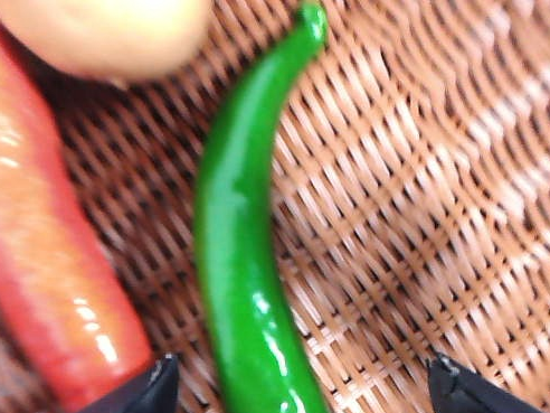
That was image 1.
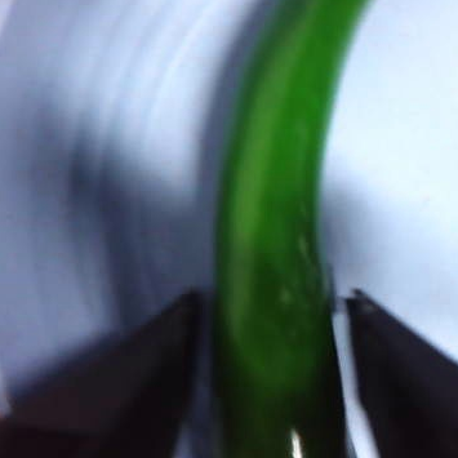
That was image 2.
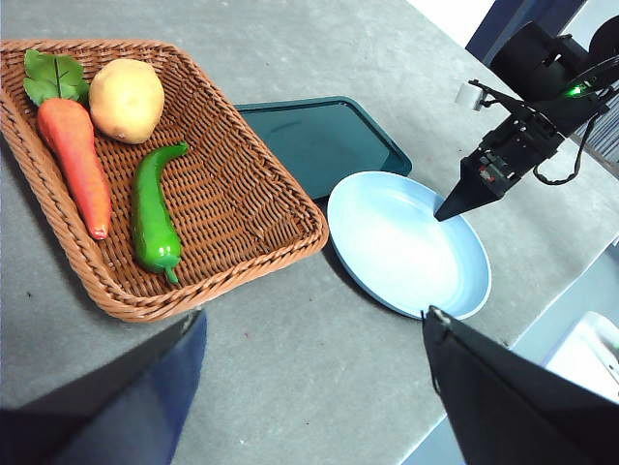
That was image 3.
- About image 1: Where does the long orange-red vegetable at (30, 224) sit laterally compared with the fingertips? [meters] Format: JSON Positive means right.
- {"right_m": -0.071}
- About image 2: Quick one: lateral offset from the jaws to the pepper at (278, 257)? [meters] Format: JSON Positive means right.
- {"right_m": 0.001}
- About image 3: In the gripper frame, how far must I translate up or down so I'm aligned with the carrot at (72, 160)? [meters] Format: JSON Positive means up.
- {"up_m": 0.004}
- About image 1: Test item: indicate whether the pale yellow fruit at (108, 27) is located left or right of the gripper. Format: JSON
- {"value": "left"}
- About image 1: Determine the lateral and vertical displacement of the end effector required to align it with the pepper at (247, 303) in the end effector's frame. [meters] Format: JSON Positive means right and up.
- {"right_m": -0.016, "up_m": 0.015}
